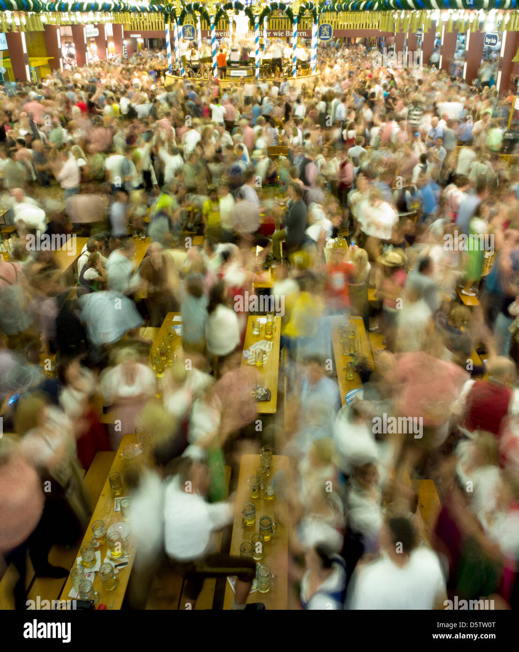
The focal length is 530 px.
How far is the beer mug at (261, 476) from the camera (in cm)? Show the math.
Edges: (266, 469), (260, 488)
Real span ≈ 11.4 cm
Span in the image = √((266 − 260)² + (488 − 469)²) = 20 px
Depth = focal length × real span / span in the image = 530 × 11.4 / 20 = 302.1 cm
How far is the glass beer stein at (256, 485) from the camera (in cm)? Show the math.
Edges: (255, 475), (255, 498)
Real span ≈ 13.0 cm
Span in the image = 498 − 475 = 23 px
Depth = focal length × real span / span in the image = 530 × 13.0 / 23 = 299.6 cm
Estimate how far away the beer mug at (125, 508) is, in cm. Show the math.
Edges: (125, 497), (125, 522)
Real span ≈ 13.1 cm
Span in the image = 522 − 497 = 25 px
Depth = focal length × real span / span in the image = 530 × 13.1 / 25 = 277.7 cm
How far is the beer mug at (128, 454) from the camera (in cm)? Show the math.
Edges: (127, 445), (126, 468)
Real span ≈ 14.1 cm
Span in the image = √((127 − 126)² + (468 − 445)²) = 23 px
Depth = focal length × real span / span in the image = 530 × 14.1 / 23 = 324.9 cm
